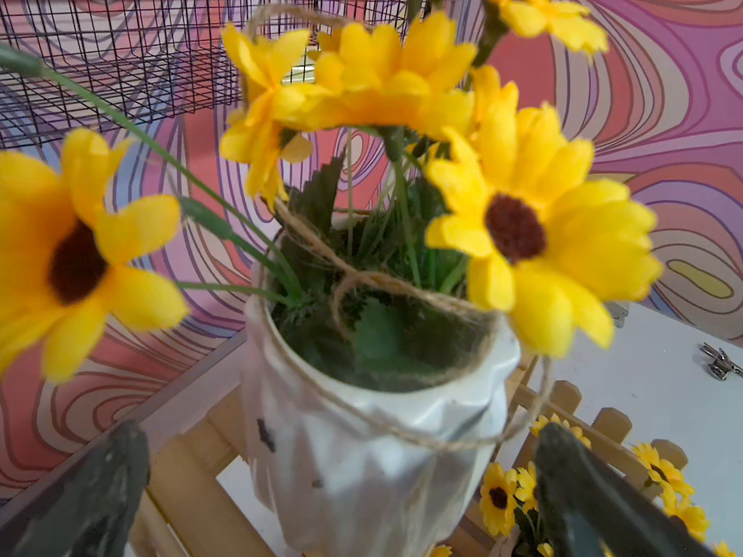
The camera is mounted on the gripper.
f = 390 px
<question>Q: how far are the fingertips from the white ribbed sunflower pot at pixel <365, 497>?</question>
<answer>2.2 cm</answer>
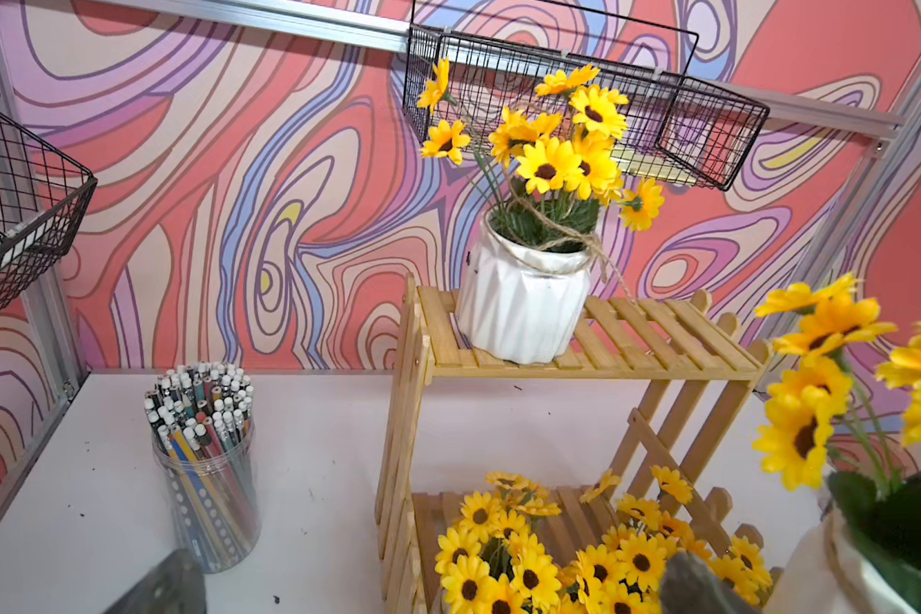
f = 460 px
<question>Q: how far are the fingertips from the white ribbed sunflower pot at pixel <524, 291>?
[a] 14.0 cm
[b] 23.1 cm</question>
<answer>[b]</answer>
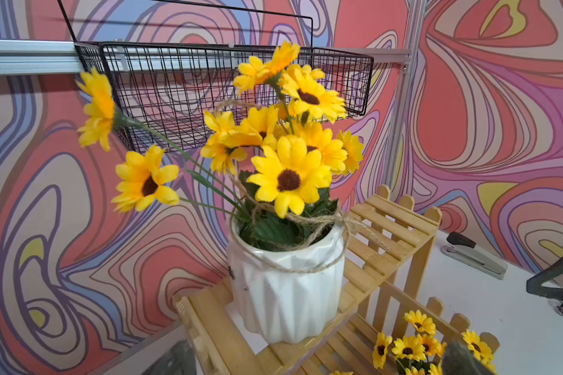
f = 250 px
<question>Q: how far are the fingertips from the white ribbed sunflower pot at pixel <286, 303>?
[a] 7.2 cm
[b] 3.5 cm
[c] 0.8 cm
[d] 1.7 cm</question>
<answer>[a]</answer>
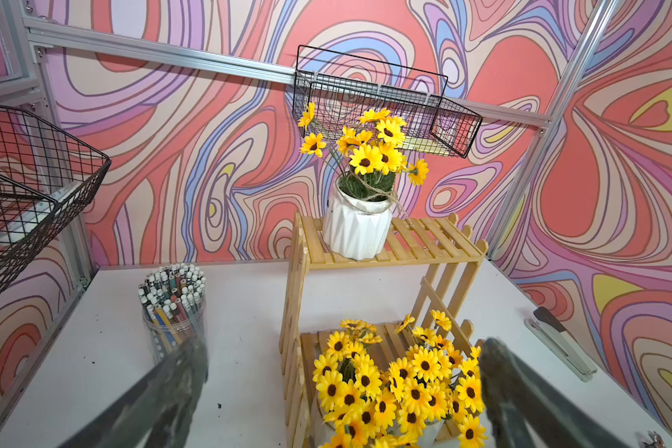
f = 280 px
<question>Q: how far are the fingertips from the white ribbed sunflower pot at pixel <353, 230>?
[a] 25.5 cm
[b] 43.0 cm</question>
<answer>[a]</answer>
